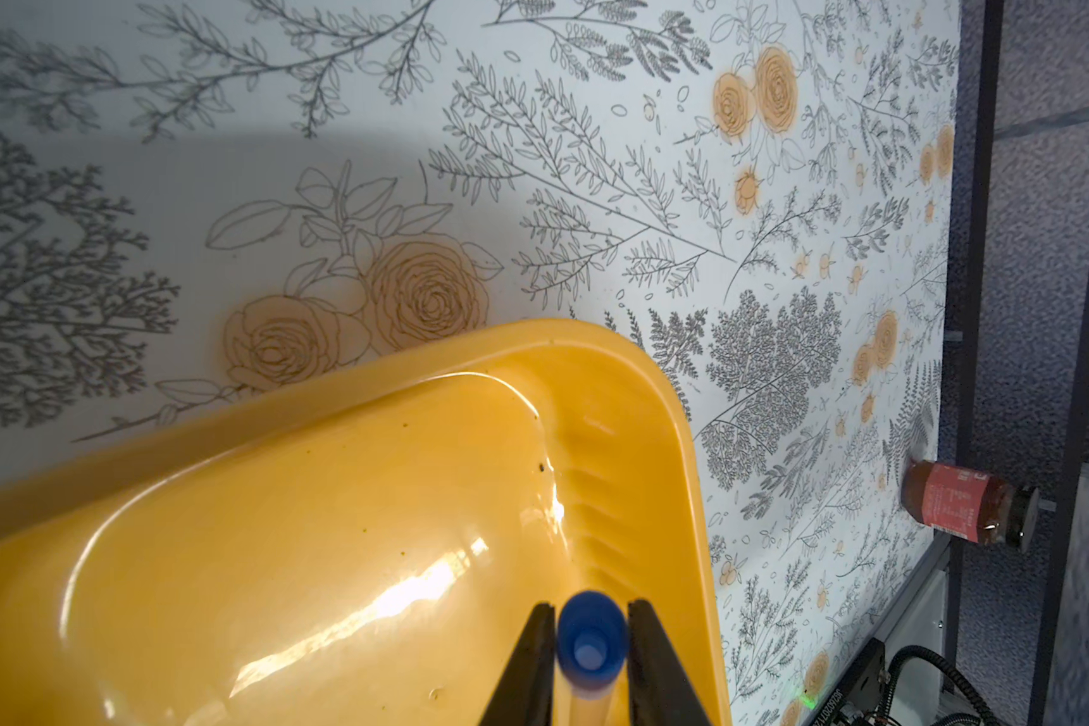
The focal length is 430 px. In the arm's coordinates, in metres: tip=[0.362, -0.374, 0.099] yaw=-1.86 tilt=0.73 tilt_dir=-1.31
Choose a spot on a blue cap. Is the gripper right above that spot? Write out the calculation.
Blue cap: pixel (589, 642)
Where the gripper would land: (463, 509)
Gap right in the picture ≈ -0.007 m (measured in the arm's xy plane; from this camera angle, the point appears right of the landing spot)
Gap up in the picture ≈ 0.004 m
Picture right, in the arm's axes = (cos(yaw), sin(yaw)) = (cos(-1.86), sin(-1.86)) = (-0.285, -0.958)
Picture up, in the arm's axes = (-sin(yaw), cos(yaw)) = (0.958, -0.285)
Move = gap right × picture right + gap up × picture up = -0.007 × (-0.285, -0.958) + 0.004 × (0.958, -0.285) = (0.006, 0.006) m
New position = tip + move = (0.362, -0.374) + (0.006, 0.006) = (0.368, -0.368) m
Length of the move = √(0.006² + 0.006²) = 0.008 m
Lined up (within 0.02 m)? 0.008 < 0.02, so yes
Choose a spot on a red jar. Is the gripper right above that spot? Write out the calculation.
Red jar: pixel (959, 504)
Where the gripper would land: (463, 509)
Gap right in the picture ≈ 0.422 m
Gap up in the picture ≈ -0.087 m
Picture right, in the arm's axes = (cos(yaw), sin(yaw)) = (cos(-1.86), sin(-1.86)) = (-0.285, -0.958)
Picture up, in the arm's axes = (-sin(yaw), cos(yaw)) = (0.958, -0.285)
Move = gap right × picture right + gap up × picture up = 0.422 × (-0.285, -0.958) + (-0.087) × (0.958, -0.285) = (-0.204, -0.379) m
New position = tip + move = (0.362, -0.374) + (-0.204, -0.379) = (0.158, -0.753) m
Length of the move = √((-0.204)² + (-0.379)²) = 0.430 m
Lined up (within 0.02 m)? 0.430 ≥ 0.02, so no
